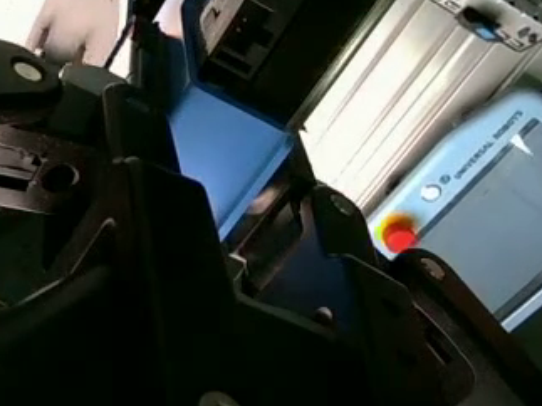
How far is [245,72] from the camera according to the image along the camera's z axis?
126 millimetres

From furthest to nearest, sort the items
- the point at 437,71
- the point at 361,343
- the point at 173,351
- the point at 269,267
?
1. the point at 437,71
2. the point at 269,267
3. the point at 361,343
4. the point at 173,351

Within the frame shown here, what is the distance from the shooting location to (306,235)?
0.122m

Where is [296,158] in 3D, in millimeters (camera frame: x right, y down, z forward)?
(5, -9, 135)

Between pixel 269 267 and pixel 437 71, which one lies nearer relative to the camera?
pixel 269 267

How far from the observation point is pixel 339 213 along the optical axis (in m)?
0.127

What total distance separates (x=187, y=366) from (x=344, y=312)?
0.036 m

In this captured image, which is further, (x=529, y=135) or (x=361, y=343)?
(x=529, y=135)

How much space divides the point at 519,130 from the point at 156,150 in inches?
22.11

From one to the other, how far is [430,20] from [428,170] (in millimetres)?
132

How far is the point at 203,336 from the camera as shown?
0.075m

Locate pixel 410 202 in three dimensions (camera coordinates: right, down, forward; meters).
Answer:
(0.125, -0.002, 0.640)

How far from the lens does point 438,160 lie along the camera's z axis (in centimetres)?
61.8

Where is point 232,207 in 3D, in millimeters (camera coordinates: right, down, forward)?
(-8, 1, 134)

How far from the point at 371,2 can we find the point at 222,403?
3.17 inches

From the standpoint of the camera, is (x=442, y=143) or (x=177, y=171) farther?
(x=442, y=143)

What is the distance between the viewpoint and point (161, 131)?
0.110 m

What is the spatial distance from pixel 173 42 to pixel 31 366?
90 millimetres

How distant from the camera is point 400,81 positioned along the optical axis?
0.606 m

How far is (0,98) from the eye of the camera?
0.093 metres

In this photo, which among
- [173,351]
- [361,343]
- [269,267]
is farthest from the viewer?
[269,267]

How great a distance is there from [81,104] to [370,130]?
0.535 meters

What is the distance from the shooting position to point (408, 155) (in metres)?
0.654
